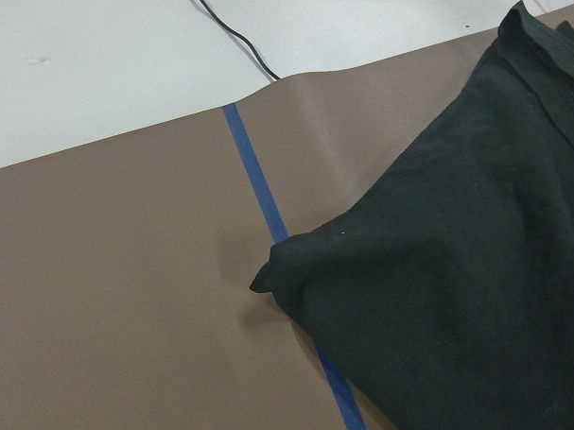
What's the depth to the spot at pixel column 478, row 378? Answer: 0.248 m
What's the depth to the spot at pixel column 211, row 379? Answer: 0.248 m
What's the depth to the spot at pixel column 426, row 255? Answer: 0.262 m
